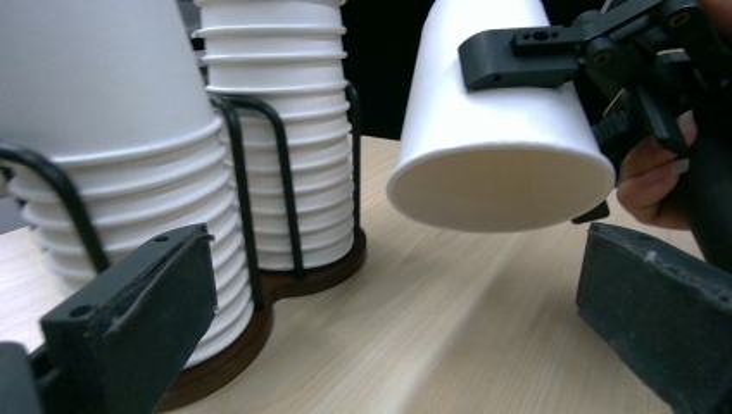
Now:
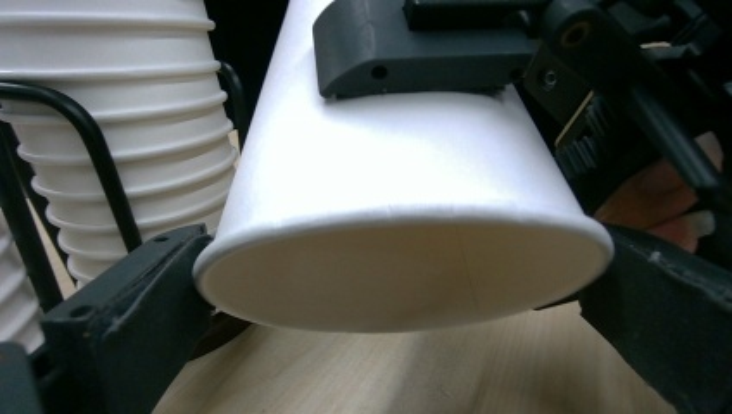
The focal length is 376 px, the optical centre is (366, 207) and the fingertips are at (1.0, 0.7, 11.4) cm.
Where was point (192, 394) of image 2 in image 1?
[318, 313]
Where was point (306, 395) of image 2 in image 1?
[403, 317]
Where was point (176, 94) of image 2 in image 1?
[325, 103]
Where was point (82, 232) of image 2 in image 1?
[260, 195]
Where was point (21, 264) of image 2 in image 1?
[241, 228]
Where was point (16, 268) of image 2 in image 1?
[238, 231]
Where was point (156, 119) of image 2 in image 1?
[313, 120]
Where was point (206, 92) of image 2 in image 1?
[340, 102]
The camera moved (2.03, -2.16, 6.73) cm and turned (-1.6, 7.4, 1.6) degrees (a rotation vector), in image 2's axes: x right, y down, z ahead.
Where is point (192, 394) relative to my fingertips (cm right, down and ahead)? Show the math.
Same point in image 1: (318, 313)
Lens distortion: small
Corrected for the turn = (318, 313) rotated by (1.6, -7.4, -1.6) degrees = (271, 306)
Disparity in y = 306 - 394 = -88 px
Pixels from centre = 306 - 207 = 99 px
Depth = (focal length * move down - pixels from centre * move ahead) / disparity = (376 * (-2.16) - 99 * 6.73) / (-88) = (-812.16 - 666.27) / (-88) = -1478.43 / (-88) = 16.8 cm
Right of the camera = (x - centre x) * depth / focal length = (192 - 366) * 16.8 / 376 = -7.8 cm
Down from the camera = (y - centre y) * depth / focal length = (394 - 207) * 16.8 / 376 = 8.4 cm
Offset = (right, down, depth) - fingertips = (-7.8, 8.4, 16.8) - (1.0, 0.7, 11.4) = (-8.8, 7.7, 5.4) cm
If I closed now, would that point be between the fingertips? no
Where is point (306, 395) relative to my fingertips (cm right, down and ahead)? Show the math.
Same point in image 1: (403, 317)
Lens distortion: small
Corrected for the turn = (403, 317) rotated by (1.6, -7.4, -1.6) degrees = (357, 305)
Disparity in y = 305 - 395 = -90 px
Pixels from centre = 305 - 207 = 98 px
Depth = (focal length * move down - pixels from centre * move ahead) / disparity = (376 * (-2.16) - 98 * 6.73) / (-90) = (-812.16 - 659.54) / (-90) = -1471.7 / (-90) = 16.4 cm
Right of the camera = (x - centre x) * depth / focal length = (306 - 366) * 16.4 / 376 = -2.6 cm
Down from the camera = (y - centre y) * depth / focal length = (395 - 207) * 16.4 / 376 = 8.2 cm
Offset = (right, down, depth) - fingertips = (-2.6, 8.2, 16.4) - (1.0, 0.7, 11.4) = (-3.6, 7.5, 5.0) cm
If I closed now, would that point be between the fingertips? no
